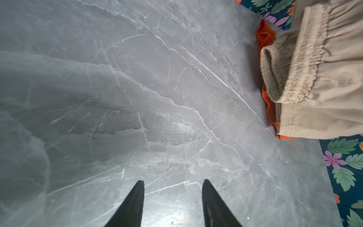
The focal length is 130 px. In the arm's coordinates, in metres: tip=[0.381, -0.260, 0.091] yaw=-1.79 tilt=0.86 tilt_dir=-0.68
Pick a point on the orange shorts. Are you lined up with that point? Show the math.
Orange shorts: pixel (265, 37)
Where the gripper would land if lowered vertically: (144, 174)
Offset right in the image ≈ 0.307 m
Offset up in the image ≈ 0.312 m
Image right, in the arm's axes = (cos(yaw), sin(yaw)) = (cos(-1.79), sin(-1.79)) = (-0.217, -0.976)
Image up, in the arm's axes = (-sin(yaw), cos(yaw)) = (0.976, -0.217)
Move = offset right × image right + offset up × image up = 0.307 × (-0.217, -0.976) + 0.312 × (0.976, -0.217) = (0.238, -0.367) m
Goal = tip + move = (0.381, -0.260) + (0.238, -0.367) = (0.619, -0.627) m
Length of the move = √(0.238² + (-0.367)²) = 0.437 m
Lined up (within 0.02 m)? 0.437 ≥ 0.02, so no
